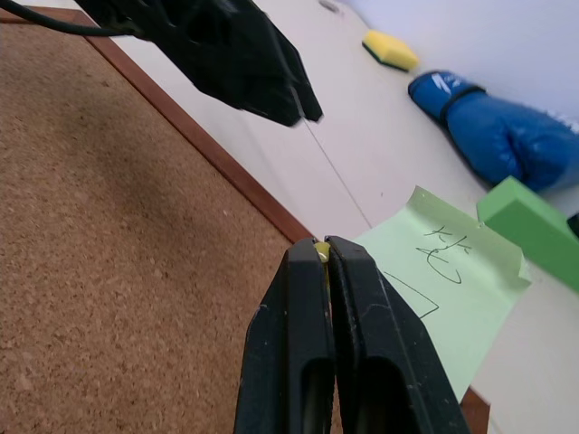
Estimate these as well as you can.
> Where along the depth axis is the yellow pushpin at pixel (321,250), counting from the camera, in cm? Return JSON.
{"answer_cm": 8.8}
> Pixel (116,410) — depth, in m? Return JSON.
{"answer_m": 0.120}
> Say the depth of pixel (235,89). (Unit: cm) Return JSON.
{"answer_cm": 11.7}
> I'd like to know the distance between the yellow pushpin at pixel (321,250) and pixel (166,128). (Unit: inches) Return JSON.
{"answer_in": 7.0}
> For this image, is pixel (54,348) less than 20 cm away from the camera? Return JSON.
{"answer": true}
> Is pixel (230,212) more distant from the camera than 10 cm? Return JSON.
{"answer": true}
